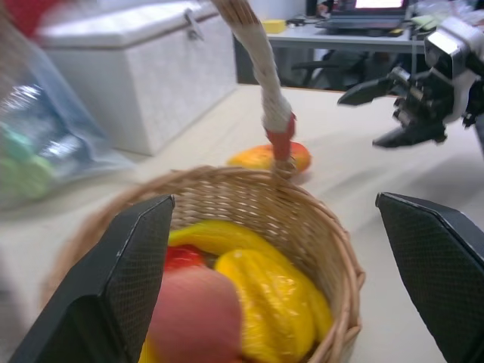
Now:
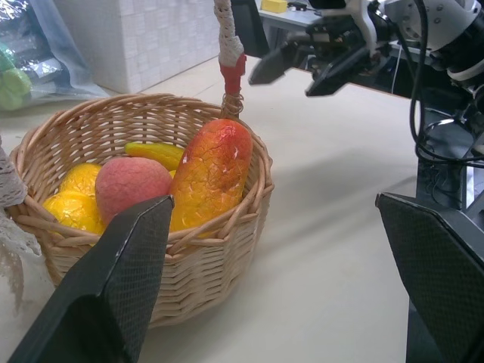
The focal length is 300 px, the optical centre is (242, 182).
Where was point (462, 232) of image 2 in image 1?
on the gripper
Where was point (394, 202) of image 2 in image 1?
on the gripper
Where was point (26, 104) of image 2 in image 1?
[51, 189]
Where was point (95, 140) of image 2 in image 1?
hidden
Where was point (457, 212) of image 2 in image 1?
on the gripper
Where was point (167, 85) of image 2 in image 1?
[189, 137]
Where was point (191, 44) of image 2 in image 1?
[205, 89]
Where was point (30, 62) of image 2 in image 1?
[50, 146]
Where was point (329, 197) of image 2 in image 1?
hidden
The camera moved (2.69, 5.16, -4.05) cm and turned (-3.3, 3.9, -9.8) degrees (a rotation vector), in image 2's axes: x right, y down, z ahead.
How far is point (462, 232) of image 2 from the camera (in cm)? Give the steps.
In image 1: it moves with the camera, so can't triangulate
Depth by eye ≈ 6.6 cm
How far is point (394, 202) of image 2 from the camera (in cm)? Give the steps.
In image 1: it moves with the camera, so can't triangulate
Depth by eye ≈ 9.1 cm
